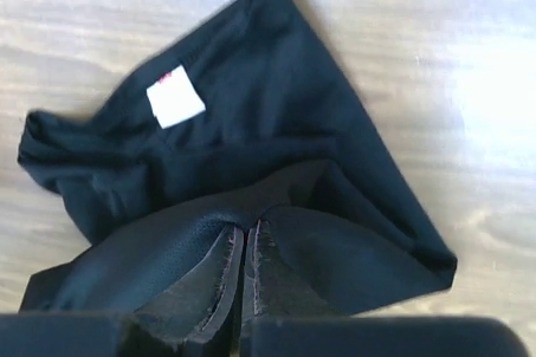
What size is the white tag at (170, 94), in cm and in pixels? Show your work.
Physical size ≈ 2.6 cm
Opposite edges: (161, 78), (184, 119)
Apparent size = √((184 - 161)² + (119 - 78)²) = 47 px
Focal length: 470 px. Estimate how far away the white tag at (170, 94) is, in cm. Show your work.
Depth = focal length × physical size / apparent size = 470 × 2.6 / 47 = 26.0 cm
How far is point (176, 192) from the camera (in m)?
0.291
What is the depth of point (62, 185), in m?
0.309
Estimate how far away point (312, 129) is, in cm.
25.1
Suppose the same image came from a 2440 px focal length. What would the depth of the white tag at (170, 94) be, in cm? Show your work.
Depth = focal length × physical size / apparent size = 2440 × 2.6 / 47 = 135.0 cm
